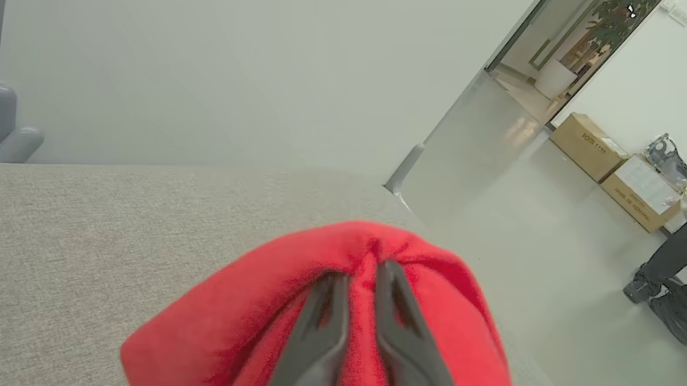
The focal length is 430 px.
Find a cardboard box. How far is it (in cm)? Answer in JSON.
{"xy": [579, 138], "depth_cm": 365.4}
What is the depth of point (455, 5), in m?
0.885
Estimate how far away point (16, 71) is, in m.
0.533
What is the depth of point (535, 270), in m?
1.896
